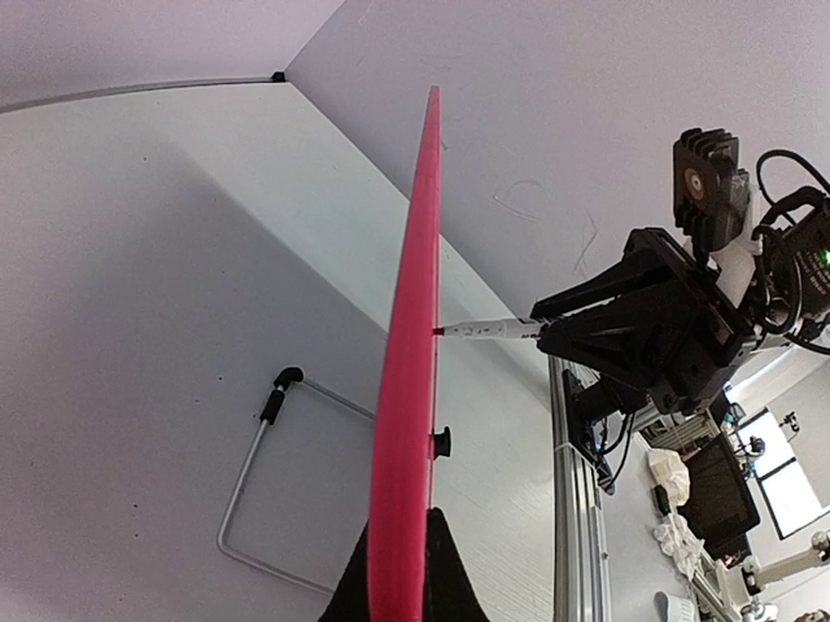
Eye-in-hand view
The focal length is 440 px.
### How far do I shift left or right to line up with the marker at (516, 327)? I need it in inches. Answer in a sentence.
The arm's lateral step to align the jaws with the marker at (516, 327) is 2.2 inches to the right.

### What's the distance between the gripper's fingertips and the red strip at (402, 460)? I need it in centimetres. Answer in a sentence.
Right now, the red strip at (402, 460) is 5.5 centimetres from the gripper tips.

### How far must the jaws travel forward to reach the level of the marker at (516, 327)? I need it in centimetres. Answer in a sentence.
Ignoring sideways offset, the marker at (516, 327) is ahead of the fingertips along the approach axis by 12.5 centimetres.

